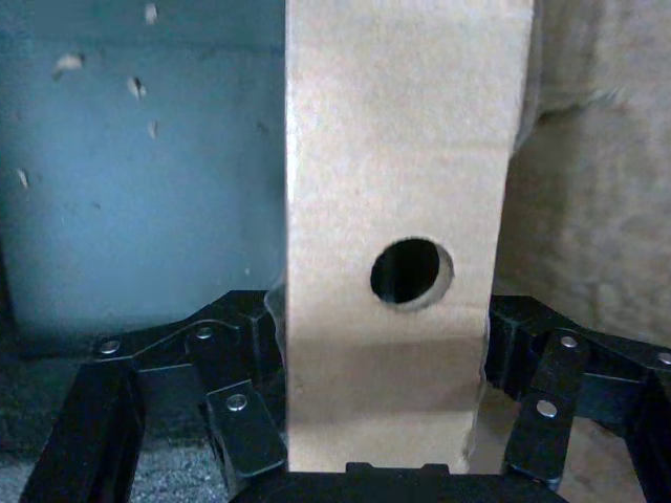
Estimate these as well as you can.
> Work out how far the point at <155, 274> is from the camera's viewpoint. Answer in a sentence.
From where the picture was taken, the point at <155, 274> is about 27.4 cm away.
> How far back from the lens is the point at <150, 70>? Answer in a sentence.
The point at <150, 70> is at a depth of 23.7 cm.
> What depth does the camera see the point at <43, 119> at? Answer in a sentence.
The z-distance from the camera to the point at <43, 119> is 23.8 cm.
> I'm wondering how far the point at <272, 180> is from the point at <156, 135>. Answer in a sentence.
The estimated distance from the point at <272, 180> to the point at <156, 135> is 6.6 cm.
